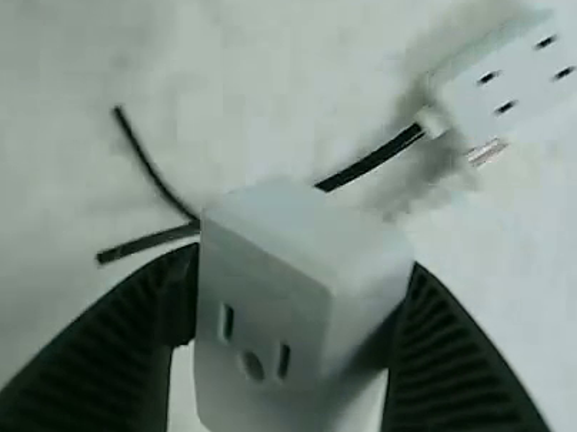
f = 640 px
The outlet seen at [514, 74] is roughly 0.047m across.
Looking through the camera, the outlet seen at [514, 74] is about 0.217m away.
